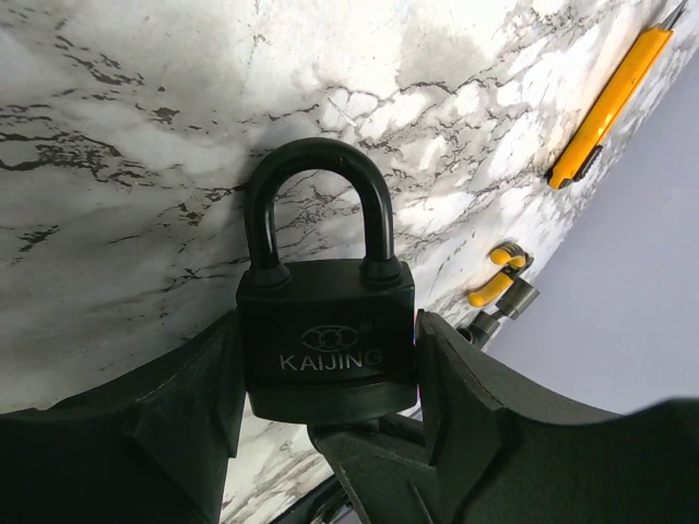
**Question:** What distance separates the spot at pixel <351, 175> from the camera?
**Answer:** 11.3 cm, roughly.

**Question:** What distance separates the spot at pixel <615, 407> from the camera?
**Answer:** 61.3 cm, roughly.

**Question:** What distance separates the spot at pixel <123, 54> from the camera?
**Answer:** 7.8 cm, roughly.

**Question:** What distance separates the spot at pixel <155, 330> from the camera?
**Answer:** 12.6 cm, roughly.

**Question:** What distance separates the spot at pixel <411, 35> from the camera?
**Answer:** 13.0 cm, roughly.

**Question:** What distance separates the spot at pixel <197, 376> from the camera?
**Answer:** 9.1 cm, roughly.

